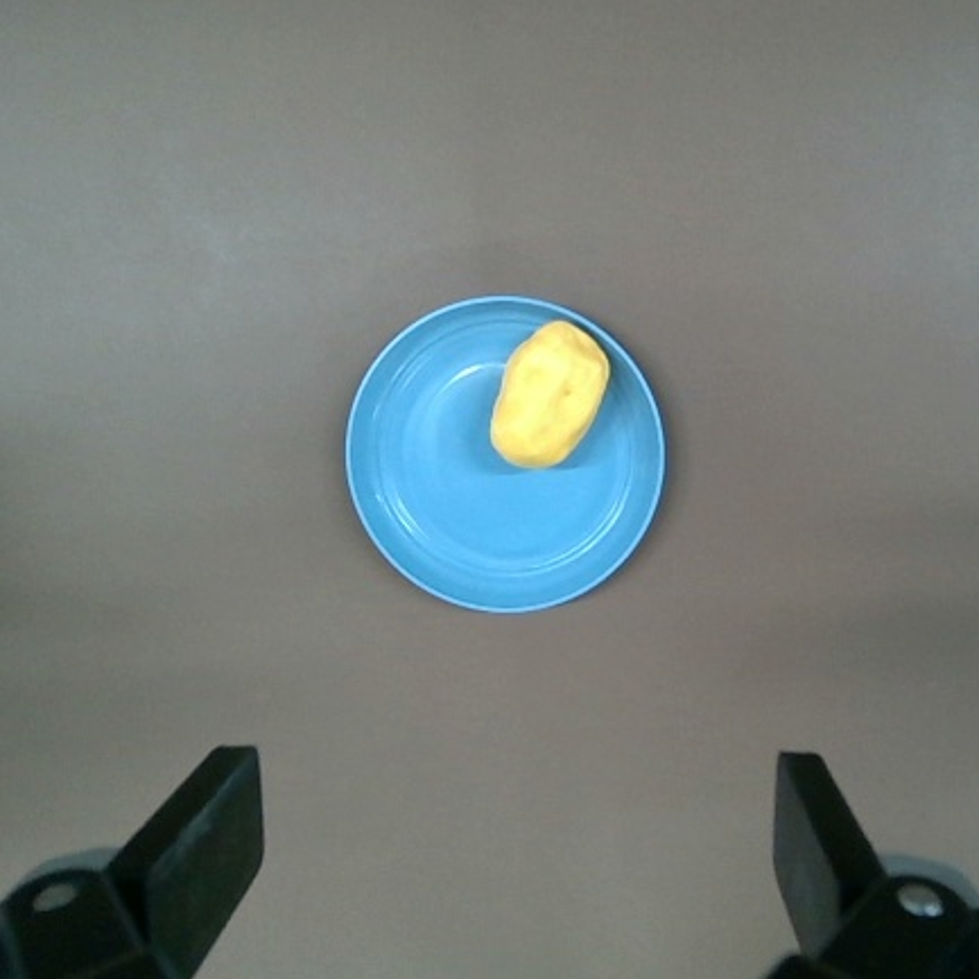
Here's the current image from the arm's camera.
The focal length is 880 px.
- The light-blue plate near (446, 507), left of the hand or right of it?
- left
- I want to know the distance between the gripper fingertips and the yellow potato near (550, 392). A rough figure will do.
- 36 centimetres
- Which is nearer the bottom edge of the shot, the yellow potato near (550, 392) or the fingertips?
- the fingertips
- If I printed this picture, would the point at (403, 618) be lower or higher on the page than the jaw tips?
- higher
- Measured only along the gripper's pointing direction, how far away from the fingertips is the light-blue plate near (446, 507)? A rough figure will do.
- 40 centimetres
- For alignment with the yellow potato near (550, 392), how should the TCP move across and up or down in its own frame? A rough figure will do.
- left 1 centimetre, up 5 centimetres
